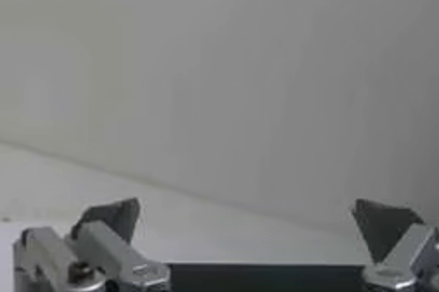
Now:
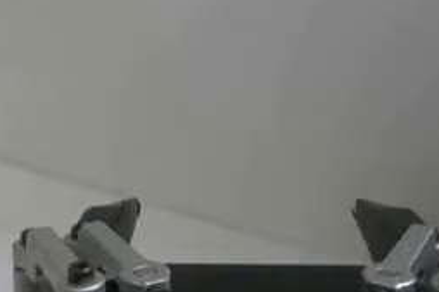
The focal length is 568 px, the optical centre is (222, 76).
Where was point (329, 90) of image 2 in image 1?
[344, 79]
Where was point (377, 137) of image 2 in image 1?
[392, 123]
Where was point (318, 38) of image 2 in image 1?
[333, 30]
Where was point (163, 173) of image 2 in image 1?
[187, 162]
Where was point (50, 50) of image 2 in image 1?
[80, 48]
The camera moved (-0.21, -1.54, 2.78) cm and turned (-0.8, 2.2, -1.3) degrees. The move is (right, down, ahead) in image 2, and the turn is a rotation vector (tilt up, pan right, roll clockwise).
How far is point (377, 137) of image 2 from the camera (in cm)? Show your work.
Match in image 1: (392, 123)
Lens distortion: small
Corrected for the turn = (392, 123) rotated by (0.8, -2.2, 1.3) degrees = (367, 118)
Parallax in y = 118 - 137 = -19 px
Pixels from centre = 118 - 76 = 42 px
Depth = (focal length * move down - pixels from centre * move ahead) / parallax = (568 * (-1.54) - 42 * 2.78) / (-19) = (-874.72 - 116.76) / (-19) = -991.48 / (-19) = 52.2 cm
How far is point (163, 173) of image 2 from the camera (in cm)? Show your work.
Match in image 1: (187, 162)
Lens distortion: small
Corrected for the turn = (187, 162) rotated by (0.8, -2.2, 1.3) degrees = (163, 153)
Parallax in y = 153 - 173 = -20 px
Pixels from centre = 153 - 76 = 77 px
Depth = (focal length * move down - pixels from centre * move ahead) / parallax = (568 * (-1.54) - 77 * 2.78) / (-20) = (-874.72 - 214.06) / (-20) = -1088.78 / (-20) = 54.4 cm
